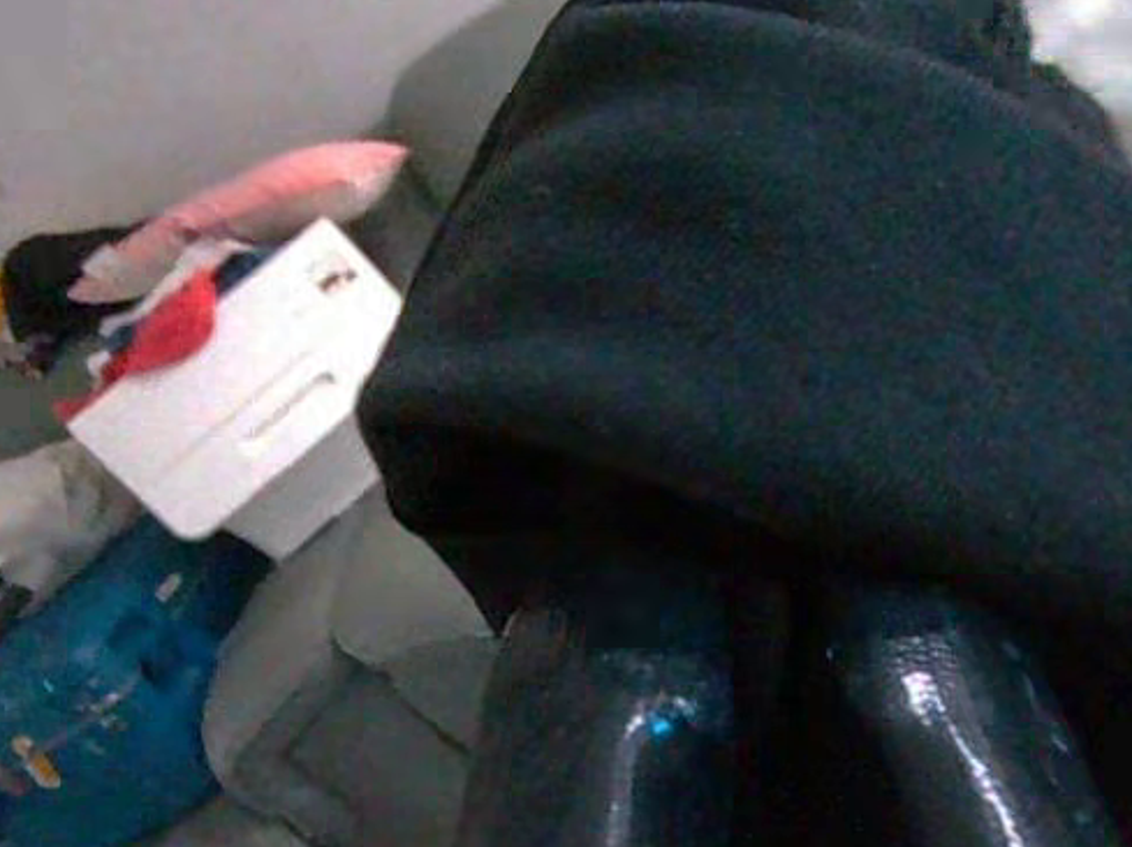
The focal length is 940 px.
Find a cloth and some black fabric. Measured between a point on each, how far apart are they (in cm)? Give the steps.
Cloth: at (272, 202), depth ~ 109.7 cm
Black fabric: at (790, 262), depth ~ 6.6 cm
Difference across the image ~ 51.2 cm
Depth difference = 109.7 - 6.6 = 103.1 cm
Distance = sqrt(difference across the image**2 + depth difference**2) = sqrt(51.2**2 + 103.1**2) = 115.1 cm
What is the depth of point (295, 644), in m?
0.923
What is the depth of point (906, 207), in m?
0.068
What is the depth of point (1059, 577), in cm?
6.0
